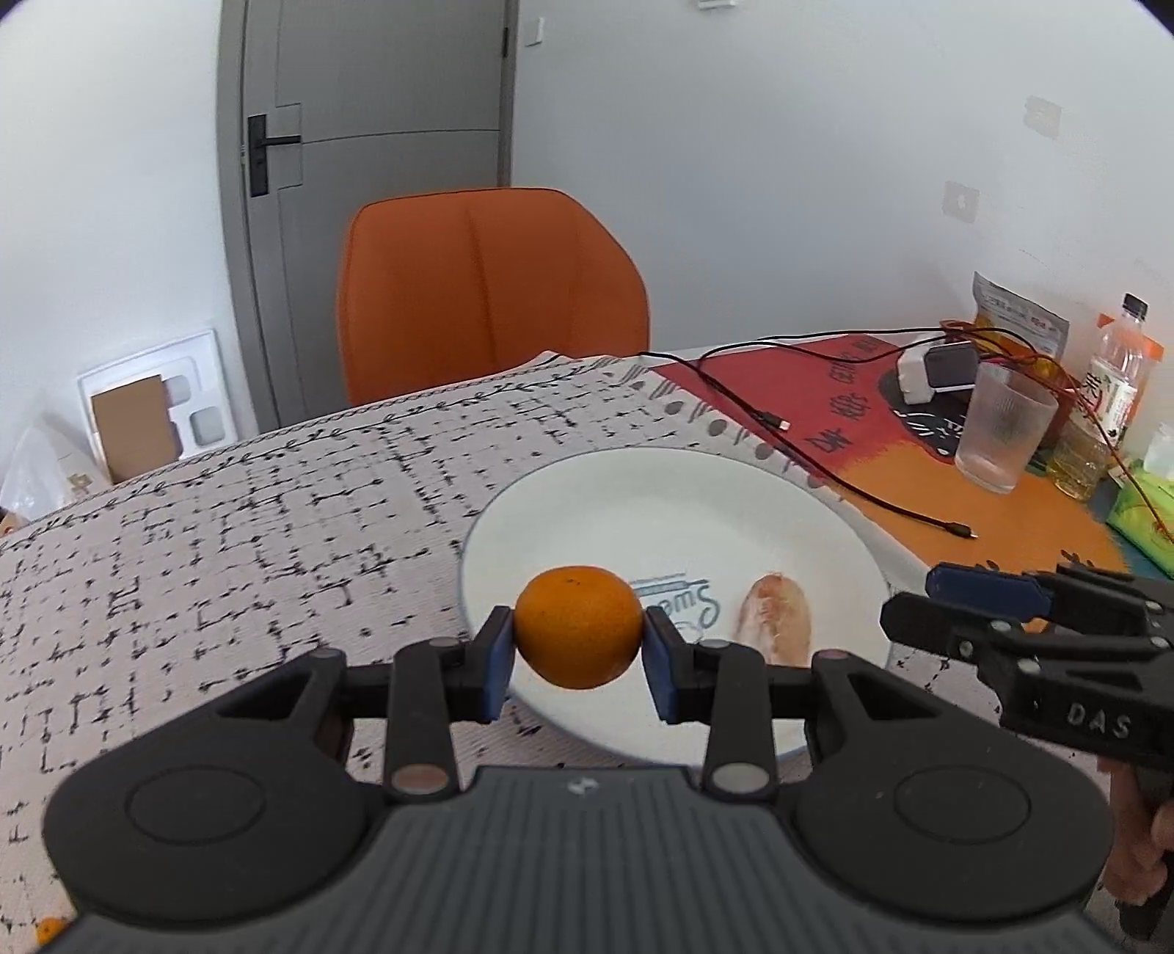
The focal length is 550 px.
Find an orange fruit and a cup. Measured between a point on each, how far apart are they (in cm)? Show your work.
Orange fruit: at (577, 617), depth ≈ 13.3 cm
Cup: at (1012, 409), depth ≈ 35.4 cm
Gap in the image plane ≈ 38.0 cm
Depth gap = 35.4 − 13.3 = 22.1 cm
Distance = √(gap in the image plane² + depth gap²) = √(38.0² + 22.1²) = 44.0 cm
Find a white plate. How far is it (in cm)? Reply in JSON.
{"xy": [687, 525], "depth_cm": 31.1}
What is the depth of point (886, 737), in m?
0.06
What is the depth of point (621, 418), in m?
0.43
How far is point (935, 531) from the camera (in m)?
0.34
